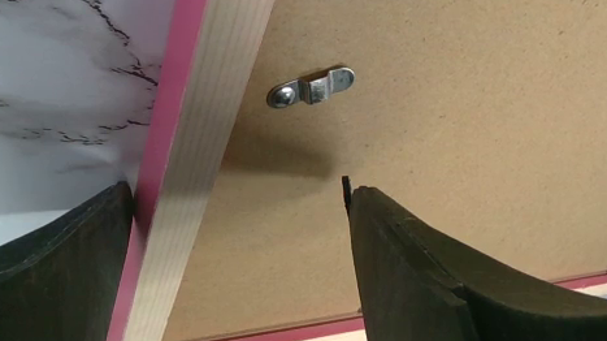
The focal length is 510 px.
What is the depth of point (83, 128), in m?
0.131
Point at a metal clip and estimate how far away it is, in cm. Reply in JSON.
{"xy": [312, 89], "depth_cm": 13.5}
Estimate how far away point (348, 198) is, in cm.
17.2
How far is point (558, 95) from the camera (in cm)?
17.8
